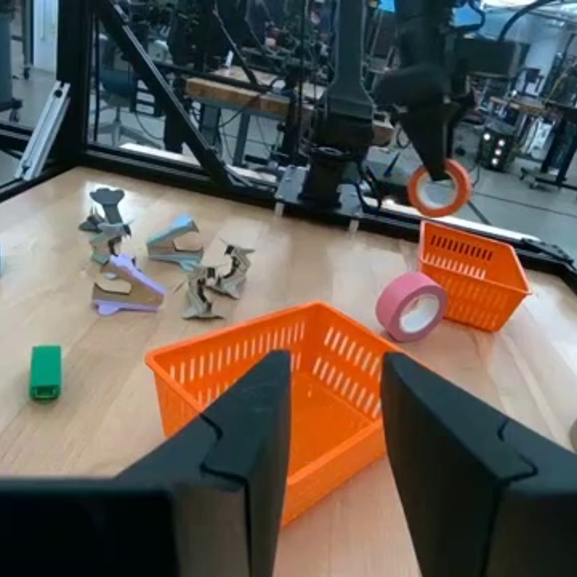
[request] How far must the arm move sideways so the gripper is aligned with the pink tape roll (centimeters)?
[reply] 9.5 centimetres right
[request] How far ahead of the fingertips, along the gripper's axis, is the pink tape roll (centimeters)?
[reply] 32.4 centimetres
